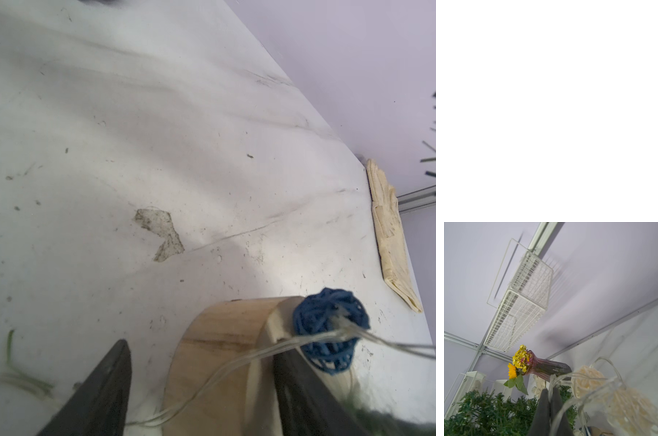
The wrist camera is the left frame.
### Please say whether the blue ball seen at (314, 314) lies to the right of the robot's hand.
Yes.

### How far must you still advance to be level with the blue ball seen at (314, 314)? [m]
0.007

